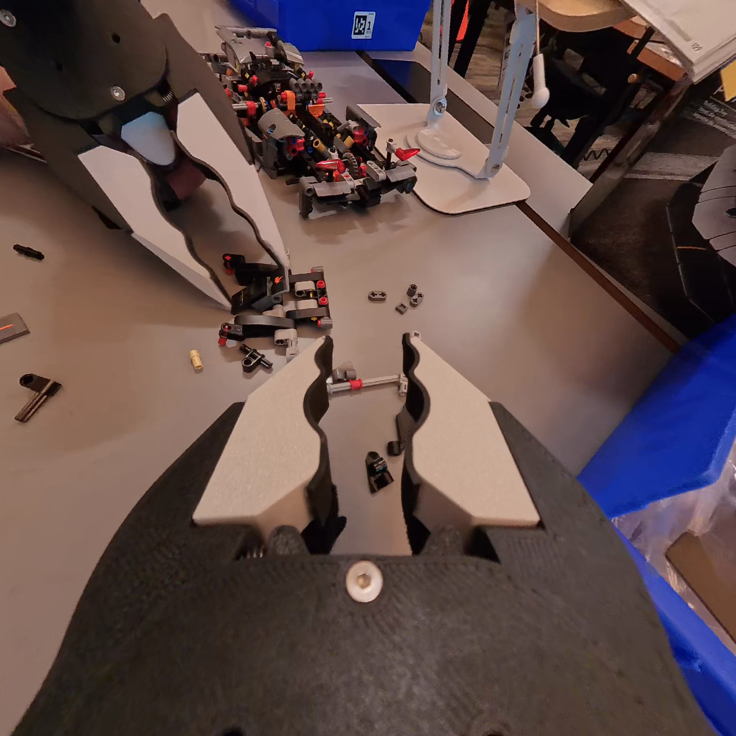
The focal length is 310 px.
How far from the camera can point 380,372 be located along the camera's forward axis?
22.2 centimetres

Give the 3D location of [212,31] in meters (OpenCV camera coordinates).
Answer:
(-0.221, -0.477, 0.438)

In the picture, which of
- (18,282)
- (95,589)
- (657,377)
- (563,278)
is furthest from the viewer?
(563,278)

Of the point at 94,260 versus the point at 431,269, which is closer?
the point at 94,260

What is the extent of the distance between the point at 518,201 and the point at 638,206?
0.122 meters

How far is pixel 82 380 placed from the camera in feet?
0.585

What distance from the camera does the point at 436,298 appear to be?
26.9 centimetres

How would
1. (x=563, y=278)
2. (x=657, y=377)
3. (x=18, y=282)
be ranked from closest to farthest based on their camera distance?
(x=18, y=282) < (x=657, y=377) < (x=563, y=278)

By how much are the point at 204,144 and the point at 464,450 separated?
0.217m

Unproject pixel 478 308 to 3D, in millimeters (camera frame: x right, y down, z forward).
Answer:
(98, -53, 274)

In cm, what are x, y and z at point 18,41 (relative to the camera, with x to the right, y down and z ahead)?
(-16.0, -15.0, 14.2)

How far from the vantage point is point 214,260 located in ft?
0.790

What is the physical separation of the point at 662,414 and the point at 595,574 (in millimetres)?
193

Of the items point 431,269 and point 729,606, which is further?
point 431,269

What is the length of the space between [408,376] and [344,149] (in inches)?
11.14

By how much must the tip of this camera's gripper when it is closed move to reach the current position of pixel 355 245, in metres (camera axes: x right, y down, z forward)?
(-0.012, -0.097, 0.130)

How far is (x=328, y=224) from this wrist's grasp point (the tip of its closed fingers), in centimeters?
18.4

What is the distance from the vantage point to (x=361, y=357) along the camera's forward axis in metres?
0.225

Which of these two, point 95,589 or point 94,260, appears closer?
point 95,589

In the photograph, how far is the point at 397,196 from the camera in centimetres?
33.3

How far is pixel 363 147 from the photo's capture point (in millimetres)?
316

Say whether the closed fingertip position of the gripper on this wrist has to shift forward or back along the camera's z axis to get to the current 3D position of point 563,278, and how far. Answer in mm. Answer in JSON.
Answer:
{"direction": "forward", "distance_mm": 168}

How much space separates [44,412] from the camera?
0.546 ft

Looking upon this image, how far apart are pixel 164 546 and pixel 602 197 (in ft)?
1.443

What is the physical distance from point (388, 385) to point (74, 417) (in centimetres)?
18.2

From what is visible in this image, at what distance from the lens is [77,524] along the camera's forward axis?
0.146 metres

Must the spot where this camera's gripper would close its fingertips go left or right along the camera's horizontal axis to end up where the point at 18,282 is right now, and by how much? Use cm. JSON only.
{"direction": "left", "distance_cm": 22.5}
